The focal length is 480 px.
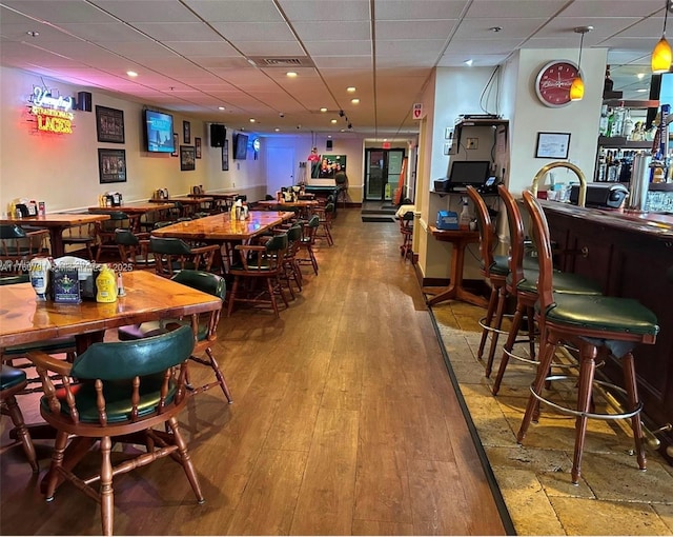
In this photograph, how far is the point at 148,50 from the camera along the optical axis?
4.77 metres

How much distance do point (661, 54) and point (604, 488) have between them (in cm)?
256

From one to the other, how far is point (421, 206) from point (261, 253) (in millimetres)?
2839

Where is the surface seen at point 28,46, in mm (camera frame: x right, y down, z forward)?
(-3099, -2230, 4828)

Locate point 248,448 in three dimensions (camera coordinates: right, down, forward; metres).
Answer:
(-0.45, 0.92, 2.47)

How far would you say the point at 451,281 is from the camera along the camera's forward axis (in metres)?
5.18

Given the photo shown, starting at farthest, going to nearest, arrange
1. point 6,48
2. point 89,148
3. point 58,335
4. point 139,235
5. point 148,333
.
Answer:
1. point 89,148
2. point 139,235
3. point 6,48
4. point 148,333
5. point 58,335

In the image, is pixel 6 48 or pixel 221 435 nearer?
pixel 221 435

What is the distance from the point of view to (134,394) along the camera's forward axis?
181 cm

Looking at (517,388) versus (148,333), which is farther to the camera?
(517,388)

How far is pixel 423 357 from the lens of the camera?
369cm

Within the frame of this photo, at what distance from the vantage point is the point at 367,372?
11.2ft

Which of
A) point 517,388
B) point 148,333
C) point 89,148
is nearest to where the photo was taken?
point 148,333

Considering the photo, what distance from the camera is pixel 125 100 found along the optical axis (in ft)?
27.9

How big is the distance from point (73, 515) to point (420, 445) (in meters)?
1.62

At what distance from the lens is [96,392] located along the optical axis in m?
1.88

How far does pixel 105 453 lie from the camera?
6.06 ft

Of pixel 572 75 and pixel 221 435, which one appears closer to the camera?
pixel 221 435

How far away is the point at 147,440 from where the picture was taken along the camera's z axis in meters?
2.29

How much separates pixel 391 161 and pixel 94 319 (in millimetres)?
18008

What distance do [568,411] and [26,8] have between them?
454 cm

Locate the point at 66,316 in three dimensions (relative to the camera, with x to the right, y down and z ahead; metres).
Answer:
(-1.14, 0.20, 2.03)

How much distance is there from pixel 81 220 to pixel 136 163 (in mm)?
3369
